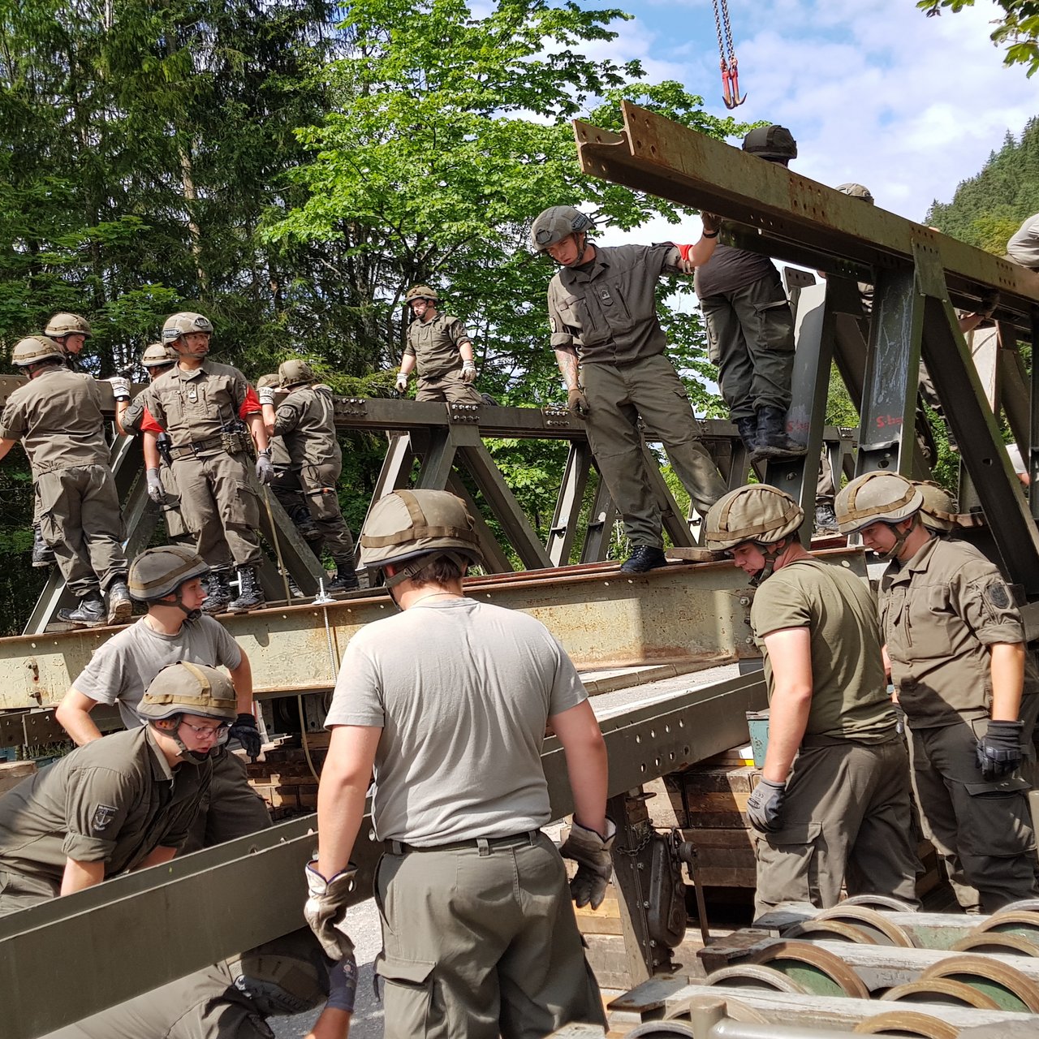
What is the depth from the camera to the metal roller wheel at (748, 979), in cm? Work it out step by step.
Edge pixels: (704, 979), (804, 988)
Physical size across the line of sight ≈ 22.9 cm
Apparent size = √((804 − 704)² + (988 − 979)²) = 100 px
Focal length ≈ 1320 px
Depth = focal length × physical size ÷ apparent size = 1320 × 22.9 ÷ 100 = 302.3 cm
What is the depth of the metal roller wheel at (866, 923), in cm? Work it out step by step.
Edge pixels: (824, 909), (914, 947)
Physical size across the line of sight ≈ 25.7 cm
Apparent size = √((914 − 824)² + (947 − 909)²) = 98 px
Depth = focal length × physical size ÷ apparent size = 1320 × 25.7 ÷ 98 = 346.2 cm
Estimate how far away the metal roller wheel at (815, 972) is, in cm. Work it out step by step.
Edge pixels: (766, 945), (869, 996)
Physical size across the line of sight ≈ 27.3 cm
Apparent size = √((869 − 766)² + (996 − 945)²) = 115 px
Depth = focal length × physical size ÷ apparent size = 1320 × 27.3 ÷ 115 = 313.4 cm
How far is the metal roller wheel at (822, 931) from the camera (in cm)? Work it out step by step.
Edge pixels: (781, 933), (874, 939)
Physical size across the line of sight ≈ 24.5 cm
Apparent size = √((874 − 781)² + (939 − 933)²) = 93 px
Depth = focal length × physical size ÷ apparent size = 1320 × 24.5 ÷ 93 = 347.7 cm
